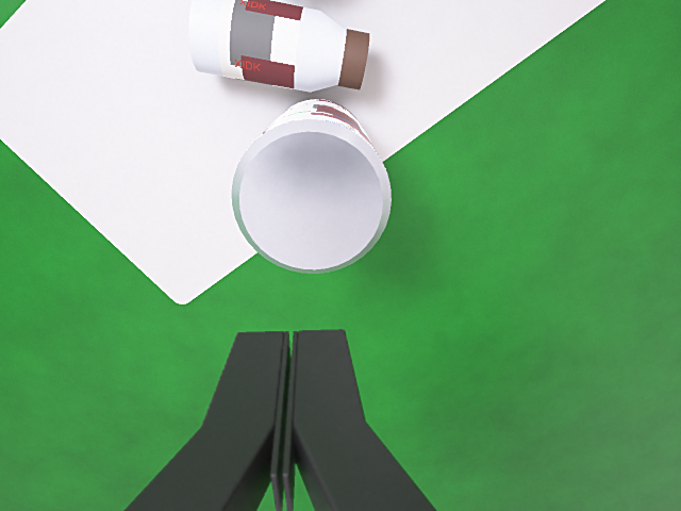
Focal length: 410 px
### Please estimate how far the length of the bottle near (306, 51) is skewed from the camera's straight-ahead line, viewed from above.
77°

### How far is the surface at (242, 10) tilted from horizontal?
38°

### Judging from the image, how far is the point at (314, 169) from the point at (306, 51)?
9.1 cm

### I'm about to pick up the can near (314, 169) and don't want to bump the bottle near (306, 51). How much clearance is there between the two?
0.5 cm

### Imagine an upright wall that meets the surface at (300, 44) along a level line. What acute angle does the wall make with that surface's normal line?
6°

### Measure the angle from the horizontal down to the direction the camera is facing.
65°

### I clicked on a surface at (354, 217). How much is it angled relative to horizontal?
0°

